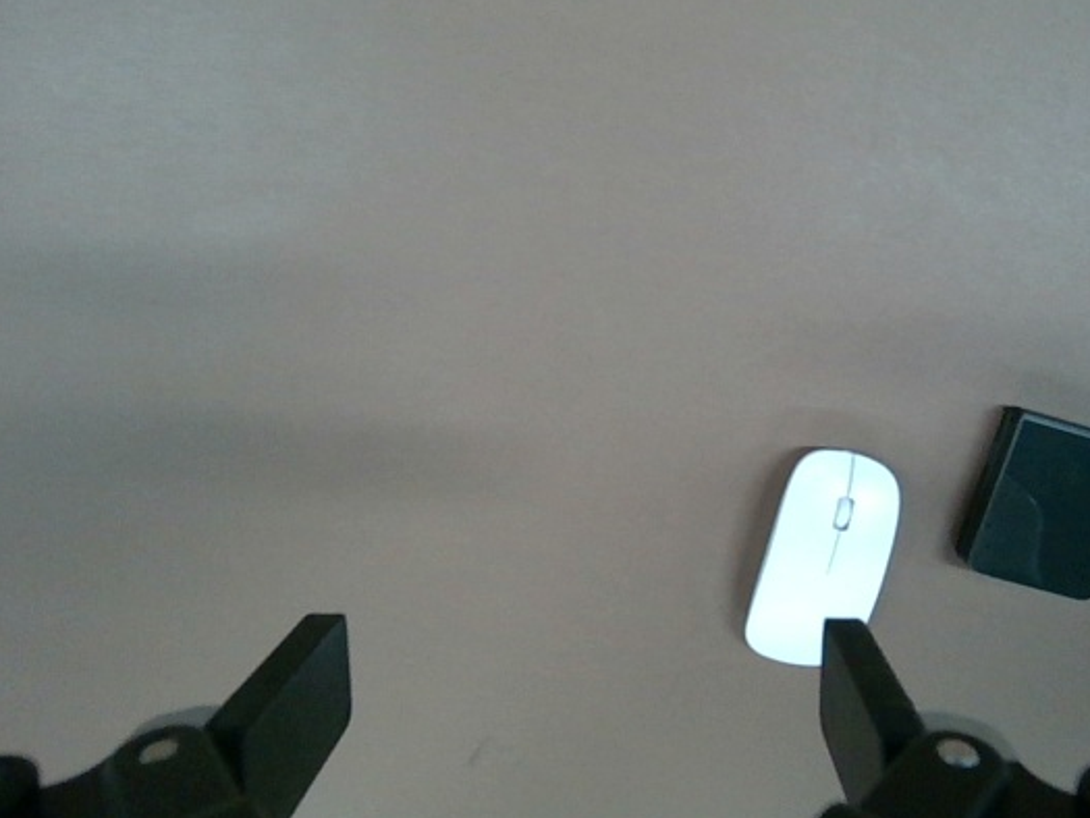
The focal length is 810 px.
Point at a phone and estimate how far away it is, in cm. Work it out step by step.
Position in the image: (1055, 503)
Edge pixels: (1021, 584), (1080, 427)
Span in pixels = sqrt((1080 - 1021)**2 + (584 - 427)**2) = 168 px
Physical span ~ 8.3 cm
Depth = focal length * physical span / span in pixels = 810 * 8.3 / 168 = 40.0 cm
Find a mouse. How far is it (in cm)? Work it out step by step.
Position in the image: (825, 549)
Edge pixels: (795, 665), (857, 453)
Span in pixels = sqrt((857 - 795)**2 + (665 - 453)**2) = 221 px
Physical span ~ 10.9 cm
Depth = focal length * physical span / span in pixels = 810 * 10.9 / 221 = 40.0 cm
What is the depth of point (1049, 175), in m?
0.38
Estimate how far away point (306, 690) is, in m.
0.13
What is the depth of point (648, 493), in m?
0.40
